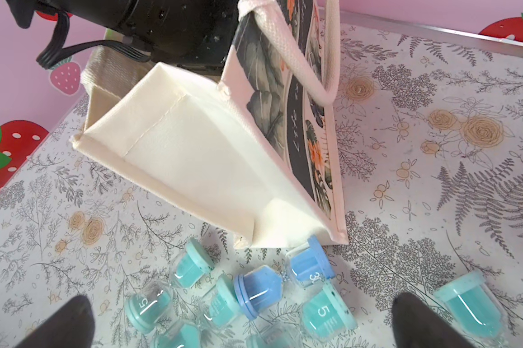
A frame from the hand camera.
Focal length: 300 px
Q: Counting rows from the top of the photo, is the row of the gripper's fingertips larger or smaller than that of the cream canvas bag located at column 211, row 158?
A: Larger
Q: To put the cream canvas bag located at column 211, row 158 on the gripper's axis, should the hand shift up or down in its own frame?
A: Down
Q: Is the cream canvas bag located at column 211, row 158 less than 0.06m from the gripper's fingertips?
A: No
